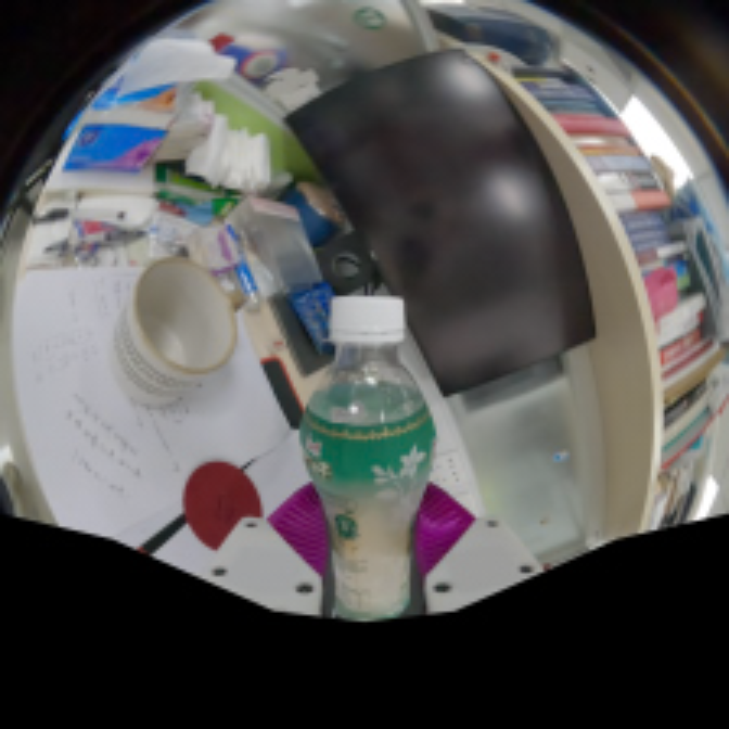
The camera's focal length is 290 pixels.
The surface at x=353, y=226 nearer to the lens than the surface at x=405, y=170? No
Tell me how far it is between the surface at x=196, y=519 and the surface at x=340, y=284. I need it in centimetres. 44 cm
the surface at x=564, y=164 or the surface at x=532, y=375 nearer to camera The surface at x=564, y=164
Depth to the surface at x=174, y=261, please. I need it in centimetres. 16 cm
